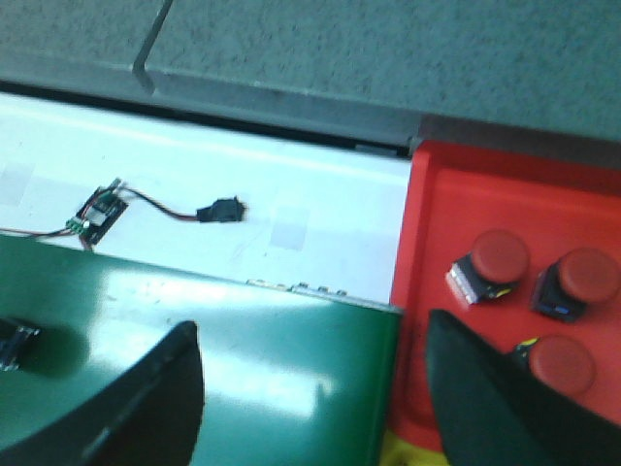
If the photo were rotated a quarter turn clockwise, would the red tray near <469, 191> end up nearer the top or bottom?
Bottom
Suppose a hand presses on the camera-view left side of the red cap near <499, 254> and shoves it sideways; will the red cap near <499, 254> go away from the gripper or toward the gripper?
Away from the gripper
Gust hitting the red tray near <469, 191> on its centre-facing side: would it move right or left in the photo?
Right
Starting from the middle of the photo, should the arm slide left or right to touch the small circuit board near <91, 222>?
Left
